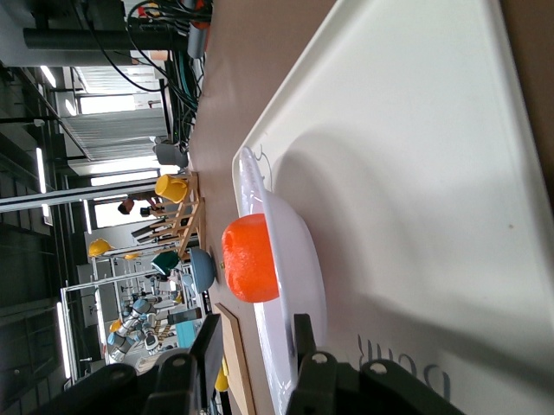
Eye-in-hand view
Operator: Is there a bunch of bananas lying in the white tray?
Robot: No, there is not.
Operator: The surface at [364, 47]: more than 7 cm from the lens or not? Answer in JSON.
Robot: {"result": true}
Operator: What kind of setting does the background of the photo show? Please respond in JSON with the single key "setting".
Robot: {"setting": "indoor workshop or laboratory"}
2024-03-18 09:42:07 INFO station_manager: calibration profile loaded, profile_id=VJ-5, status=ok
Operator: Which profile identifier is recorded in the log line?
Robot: The recorded profile identifier is VJ-5.
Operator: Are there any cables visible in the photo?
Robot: Yes, a bundle of dark cables is visible in the background.
